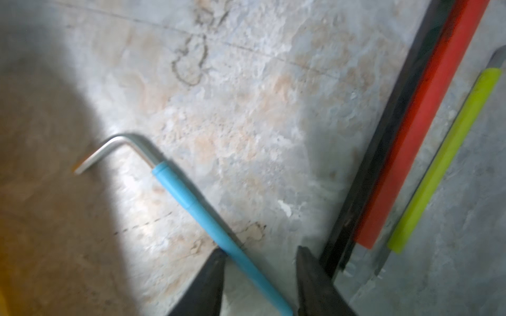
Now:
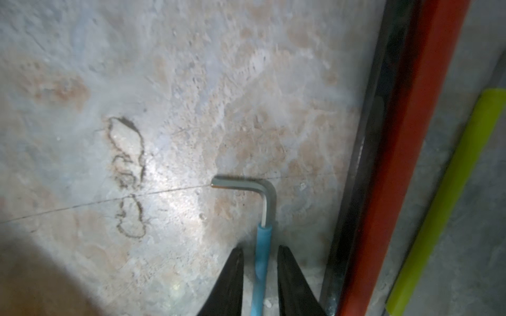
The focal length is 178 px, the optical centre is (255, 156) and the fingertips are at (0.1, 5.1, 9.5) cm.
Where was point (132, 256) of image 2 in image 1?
[172, 105]
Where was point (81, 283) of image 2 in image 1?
[95, 116]
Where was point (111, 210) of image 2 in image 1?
[174, 41]
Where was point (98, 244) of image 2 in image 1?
[141, 75]
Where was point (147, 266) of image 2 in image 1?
[184, 123]
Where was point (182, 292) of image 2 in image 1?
[208, 168]
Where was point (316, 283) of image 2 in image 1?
[338, 202]
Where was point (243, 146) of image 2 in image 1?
[319, 36]
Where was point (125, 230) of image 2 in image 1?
[178, 70]
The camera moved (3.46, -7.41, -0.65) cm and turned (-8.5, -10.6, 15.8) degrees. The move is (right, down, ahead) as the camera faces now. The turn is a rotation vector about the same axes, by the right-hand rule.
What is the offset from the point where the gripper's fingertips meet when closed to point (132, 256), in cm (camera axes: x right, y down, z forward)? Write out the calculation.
Match in image 1: (172, 105)
Lens distortion: small
Corrected for the turn = (172, 105) rotated by (8.5, 10.6, -15.8) degrees = (193, 100)
Shift in y = 100 - 256 = -156 px
Pixels from centre = 100 - 156 = -56 px
Depth = (focal length · move down - pixels from centre · move ahead) / shift = (178 · (-7.41) - (-56) · (-0.65)) / (-156) = (-1318.98 - 36.4) / (-156) = -1355.38 / (-156) = 8.7 cm
Right of the camera ≈ -6.1 cm
Down from the camera ≈ 4.6 cm
Offset = (right, down, depth) - fingertips = (-6.1, 4.6, 8.7) - (0.1, 5.1, 9.5) = (-6.2, -0.5, -0.8) cm
Is that point where the fingertips would close? no
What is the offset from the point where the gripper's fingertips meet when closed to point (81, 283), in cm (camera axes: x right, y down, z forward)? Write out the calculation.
Match in image 1: (95, 116)
Lens distortion: small
Corrected for the turn = (95, 116) rotated by (8.5, 10.6, -15.8) degrees = (136, 132)
Shift in y = 132 - 283 = -151 px
Pixels from centre = 132 - 156 = -24 px
Depth = (focal length · move down - pixels from centre · move ahead) / shift = (178 · (-7.41) - (-24) · (-0.65)) / (-151) = (-1318.98 - 15.6) / (-151) = -1334.58 / (-151) = 8.8 cm
Right of the camera ≈ -8.7 cm
Down from the camera ≈ 5.9 cm
Offset = (right, down, depth) - fingertips = (-8.7, 5.9, 8.8) - (0.1, 5.1, 9.5) = (-8.8, 0.8, -0.7) cm
Is that point where the fingertips would close? no
